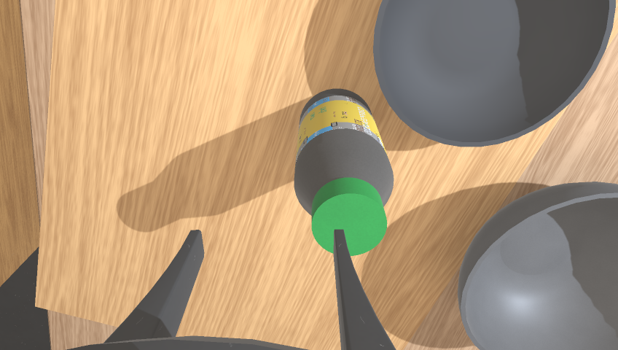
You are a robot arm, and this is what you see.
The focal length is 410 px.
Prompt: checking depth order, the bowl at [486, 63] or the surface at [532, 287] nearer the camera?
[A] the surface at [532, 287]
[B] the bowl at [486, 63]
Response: [B] the bowl at [486, 63]

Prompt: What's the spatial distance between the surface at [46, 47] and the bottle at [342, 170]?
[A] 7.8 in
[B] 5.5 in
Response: [A] 7.8 in

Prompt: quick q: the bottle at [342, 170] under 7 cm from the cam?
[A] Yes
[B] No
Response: [B] No

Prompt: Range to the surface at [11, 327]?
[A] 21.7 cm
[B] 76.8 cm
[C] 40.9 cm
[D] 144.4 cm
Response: [D] 144.4 cm

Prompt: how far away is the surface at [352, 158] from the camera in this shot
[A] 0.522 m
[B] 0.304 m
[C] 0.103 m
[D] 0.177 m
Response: [D] 0.177 m

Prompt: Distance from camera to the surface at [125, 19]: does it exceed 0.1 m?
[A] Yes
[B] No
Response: [A] Yes

